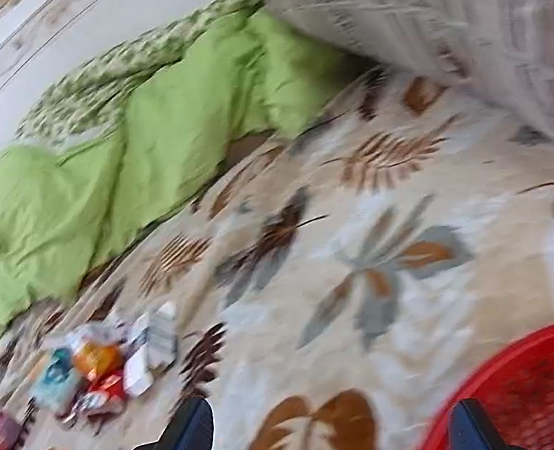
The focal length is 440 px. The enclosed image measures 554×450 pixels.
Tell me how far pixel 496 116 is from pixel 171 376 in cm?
45.3

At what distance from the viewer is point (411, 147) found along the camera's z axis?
505 millimetres

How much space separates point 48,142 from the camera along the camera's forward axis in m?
0.881

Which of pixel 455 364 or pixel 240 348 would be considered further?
pixel 240 348

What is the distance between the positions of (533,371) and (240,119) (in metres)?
0.718

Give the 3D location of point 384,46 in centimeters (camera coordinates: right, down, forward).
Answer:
(14.5, -25.9, 58.3)

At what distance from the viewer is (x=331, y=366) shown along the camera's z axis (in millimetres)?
313

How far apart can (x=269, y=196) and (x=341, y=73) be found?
1.111 ft

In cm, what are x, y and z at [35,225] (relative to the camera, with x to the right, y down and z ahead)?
(-48.5, -1.5, 79.6)

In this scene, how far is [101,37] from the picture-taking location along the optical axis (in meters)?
1.018

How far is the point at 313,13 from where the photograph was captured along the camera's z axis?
2.195ft

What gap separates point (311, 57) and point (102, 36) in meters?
0.610

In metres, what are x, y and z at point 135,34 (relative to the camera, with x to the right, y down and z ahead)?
(-0.373, -0.501, 1.038)

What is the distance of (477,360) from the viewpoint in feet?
0.829

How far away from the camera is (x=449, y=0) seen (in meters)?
0.350

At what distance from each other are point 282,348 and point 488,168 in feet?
0.828

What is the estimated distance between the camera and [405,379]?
27.3 cm

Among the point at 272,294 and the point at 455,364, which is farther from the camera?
the point at 272,294

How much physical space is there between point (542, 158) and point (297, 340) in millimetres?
274

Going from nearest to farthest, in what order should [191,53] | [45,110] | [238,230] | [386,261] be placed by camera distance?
[386,261]
[238,230]
[191,53]
[45,110]

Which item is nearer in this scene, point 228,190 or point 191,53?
point 228,190

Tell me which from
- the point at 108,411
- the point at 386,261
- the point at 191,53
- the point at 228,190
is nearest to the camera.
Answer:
the point at 386,261

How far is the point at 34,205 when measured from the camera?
0.805 meters
